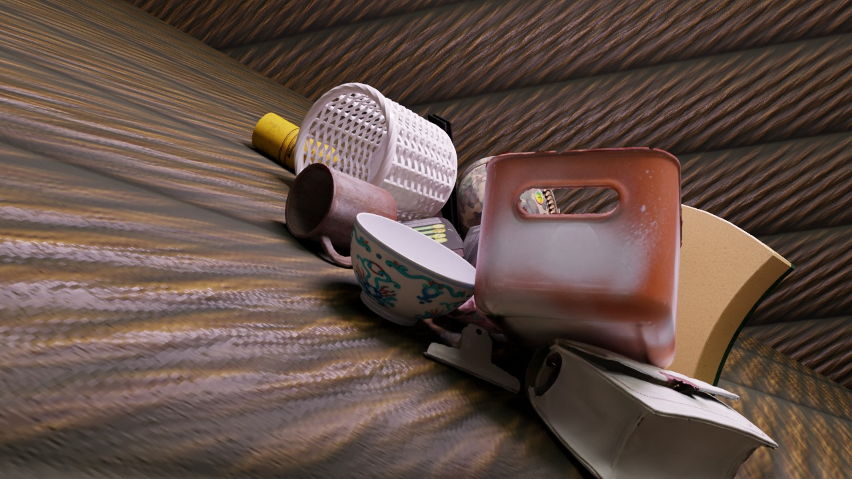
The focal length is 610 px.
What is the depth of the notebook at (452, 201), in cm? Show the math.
Edges: (440, 116), (457, 232)
Real size ~ 21.6 cm
Apparent size = sqrt((457 - 440)**2 + (232 - 116)**2) = 117 px
Distance from the camera = focal length * real size / apparent size = 610 * 21.6 / 117 = 112.6 cm
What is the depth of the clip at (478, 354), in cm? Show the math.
Edges: (429, 345), (520, 383)
Real size ~ 9.5 cm
Apparent size = sqrt((520 - 429)**2 + (383 - 345)**2) = 99 px
Distance from the camera = focal length * real size / apparent size = 610 * 9.5 / 99 = 58.5 cm
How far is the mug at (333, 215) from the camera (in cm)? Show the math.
Edges: (312, 164), (395, 221)
Real size ~ 11.9 cm
Apparent size = sqrt((395 - 312)**2 + (221 - 164)**2) = 101 px
Distance from the camera = focal length * real size / apparent size = 610 * 11.9 / 101 = 71.9 cm
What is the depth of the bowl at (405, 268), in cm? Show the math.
Edges: (351, 233), (473, 294)
Real size ~ 13.9 cm
Apparent size = sqrt((473 - 351)**2 + (294 - 233)**2) = 136 px
Distance from the camera = focal length * real size / apparent size = 610 * 13.9 / 136 = 62.3 cm
